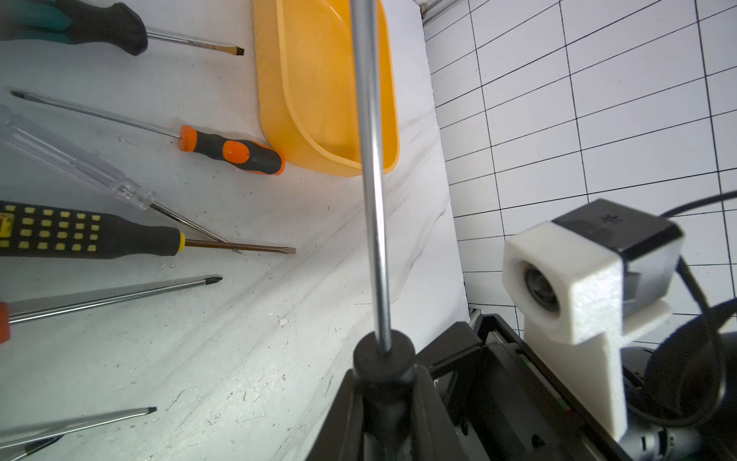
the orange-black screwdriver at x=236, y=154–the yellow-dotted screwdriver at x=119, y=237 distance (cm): 9.4
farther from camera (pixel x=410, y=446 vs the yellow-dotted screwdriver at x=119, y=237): yellow-dotted screwdriver at x=119, y=237
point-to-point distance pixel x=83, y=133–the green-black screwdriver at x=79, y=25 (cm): 5.6
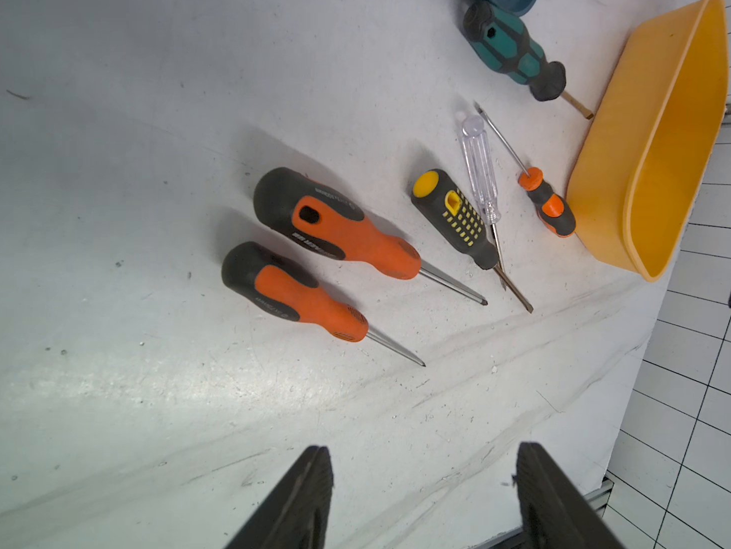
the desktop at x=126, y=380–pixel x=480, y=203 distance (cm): 22.3
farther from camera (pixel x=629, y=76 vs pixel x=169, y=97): pixel x=629, y=76
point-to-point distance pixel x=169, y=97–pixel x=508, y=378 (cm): 33.5
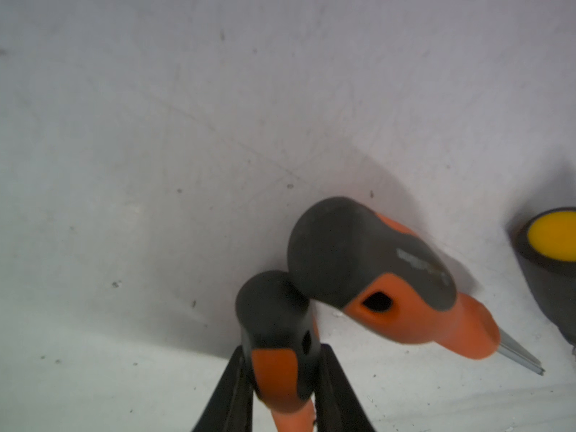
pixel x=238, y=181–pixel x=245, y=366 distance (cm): 5.6
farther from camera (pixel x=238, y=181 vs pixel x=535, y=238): pixel x=535, y=238
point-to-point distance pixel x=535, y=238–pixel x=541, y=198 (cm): 1.6
